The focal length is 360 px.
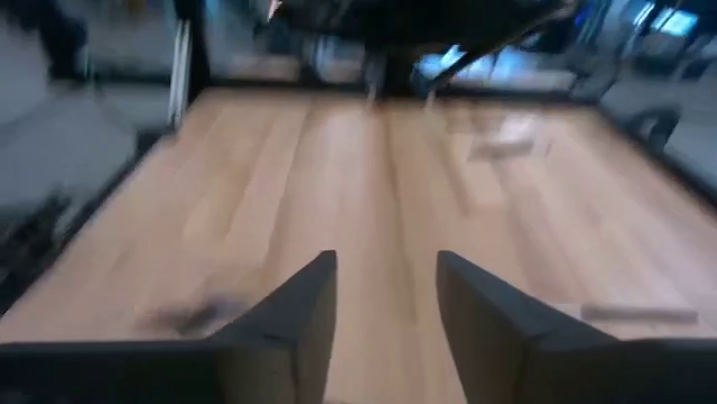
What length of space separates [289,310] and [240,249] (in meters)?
0.31

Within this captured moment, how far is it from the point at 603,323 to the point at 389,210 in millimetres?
225

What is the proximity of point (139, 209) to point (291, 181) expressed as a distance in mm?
172

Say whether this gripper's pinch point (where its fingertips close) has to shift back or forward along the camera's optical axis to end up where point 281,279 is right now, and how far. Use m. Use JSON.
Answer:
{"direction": "forward", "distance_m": 0.222}

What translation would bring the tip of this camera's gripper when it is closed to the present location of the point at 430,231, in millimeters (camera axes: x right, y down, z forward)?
(70, 11, 282)

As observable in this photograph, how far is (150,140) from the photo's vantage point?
516 mm

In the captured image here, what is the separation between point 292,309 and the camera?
0.222 feet

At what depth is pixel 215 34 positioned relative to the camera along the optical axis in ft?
2.15

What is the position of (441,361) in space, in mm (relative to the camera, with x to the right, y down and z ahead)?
(66, 120, 276)

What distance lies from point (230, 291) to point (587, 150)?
0.54 m

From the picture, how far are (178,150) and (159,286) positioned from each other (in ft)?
0.79

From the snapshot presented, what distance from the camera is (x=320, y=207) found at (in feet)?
1.37

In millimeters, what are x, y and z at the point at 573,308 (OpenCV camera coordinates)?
(193, 91, 320)

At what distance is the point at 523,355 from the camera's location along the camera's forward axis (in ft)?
0.20

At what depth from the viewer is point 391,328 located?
0.974 ft

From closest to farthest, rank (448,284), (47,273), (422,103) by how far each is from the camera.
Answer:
(448,284) < (47,273) < (422,103)

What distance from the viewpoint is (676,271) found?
36.0cm

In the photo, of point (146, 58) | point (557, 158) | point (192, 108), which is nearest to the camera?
point (557, 158)

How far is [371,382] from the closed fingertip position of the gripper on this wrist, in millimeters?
188

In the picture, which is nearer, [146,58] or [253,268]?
[253,268]

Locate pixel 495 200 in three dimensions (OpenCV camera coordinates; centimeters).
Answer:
(17.0, -0.5, 44.0)

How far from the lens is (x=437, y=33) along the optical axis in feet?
0.59

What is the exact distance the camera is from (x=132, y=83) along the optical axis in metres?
0.67

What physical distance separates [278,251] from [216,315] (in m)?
0.08

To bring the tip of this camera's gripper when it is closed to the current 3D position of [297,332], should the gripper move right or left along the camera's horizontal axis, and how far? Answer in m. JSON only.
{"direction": "left", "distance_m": 0.020}

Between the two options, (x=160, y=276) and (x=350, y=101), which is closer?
(x=160, y=276)

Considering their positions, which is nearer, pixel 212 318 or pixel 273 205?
pixel 212 318
